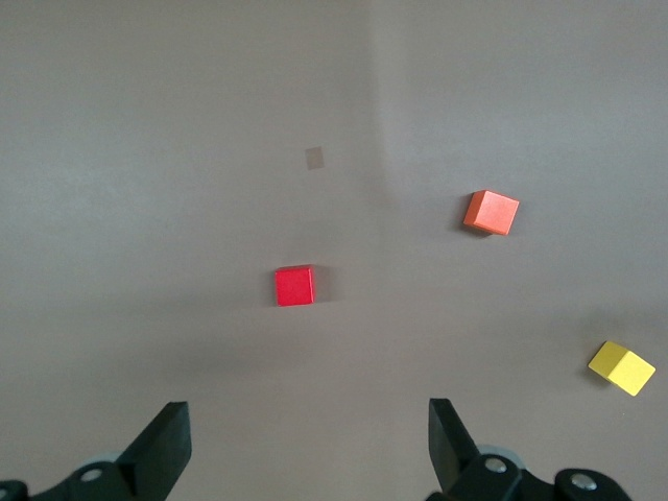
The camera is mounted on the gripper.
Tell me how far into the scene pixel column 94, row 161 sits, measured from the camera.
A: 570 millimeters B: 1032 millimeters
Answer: A
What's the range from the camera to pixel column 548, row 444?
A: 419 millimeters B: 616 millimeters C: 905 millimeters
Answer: B
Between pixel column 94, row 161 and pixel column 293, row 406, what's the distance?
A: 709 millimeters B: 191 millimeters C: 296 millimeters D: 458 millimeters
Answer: D
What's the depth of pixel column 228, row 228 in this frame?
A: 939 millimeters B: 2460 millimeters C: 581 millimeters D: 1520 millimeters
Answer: C
